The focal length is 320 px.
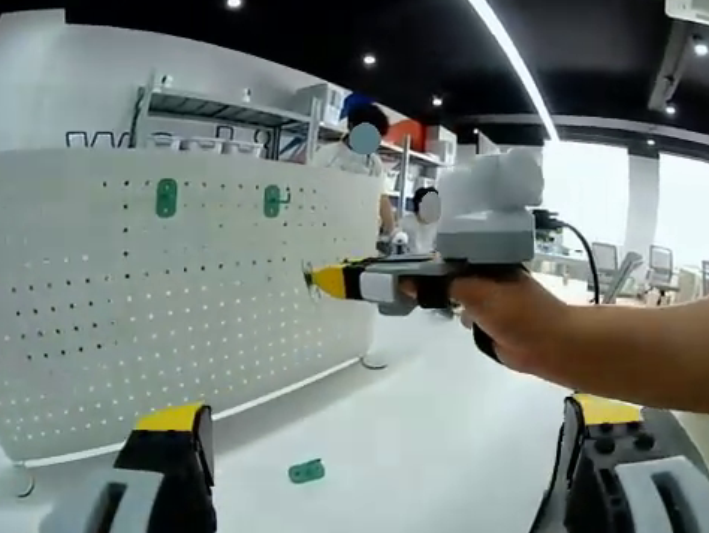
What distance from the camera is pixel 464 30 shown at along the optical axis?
238.7 cm

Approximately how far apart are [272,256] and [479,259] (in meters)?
0.327

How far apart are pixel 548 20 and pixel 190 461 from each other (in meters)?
3.437

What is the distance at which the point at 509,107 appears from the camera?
4188mm

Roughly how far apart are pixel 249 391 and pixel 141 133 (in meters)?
1.968

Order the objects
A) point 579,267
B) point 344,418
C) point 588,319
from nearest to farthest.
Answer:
1. point 588,319
2. point 344,418
3. point 579,267

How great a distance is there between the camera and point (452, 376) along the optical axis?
0.583 m

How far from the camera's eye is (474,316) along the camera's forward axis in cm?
19.8

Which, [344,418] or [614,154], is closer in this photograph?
[344,418]

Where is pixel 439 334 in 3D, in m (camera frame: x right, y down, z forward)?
(0.221, 0.181, 0.802)

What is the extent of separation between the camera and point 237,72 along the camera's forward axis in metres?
2.511

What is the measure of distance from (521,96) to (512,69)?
884mm

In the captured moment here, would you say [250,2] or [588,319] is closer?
[588,319]

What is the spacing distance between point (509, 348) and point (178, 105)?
2.606 metres

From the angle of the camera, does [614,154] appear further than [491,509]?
Yes

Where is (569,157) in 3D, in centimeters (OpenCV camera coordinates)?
(374.3, -191.1, 438.7)

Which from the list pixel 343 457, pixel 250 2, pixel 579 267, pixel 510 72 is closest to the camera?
pixel 343 457

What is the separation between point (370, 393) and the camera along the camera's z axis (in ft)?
1.722

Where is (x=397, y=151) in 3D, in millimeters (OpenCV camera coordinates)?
(513, -1420, 3721)

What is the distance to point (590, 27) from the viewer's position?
1.676 m

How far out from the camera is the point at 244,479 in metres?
0.302

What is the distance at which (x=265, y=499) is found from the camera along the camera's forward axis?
27.8 centimetres

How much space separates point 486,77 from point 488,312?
4.331m
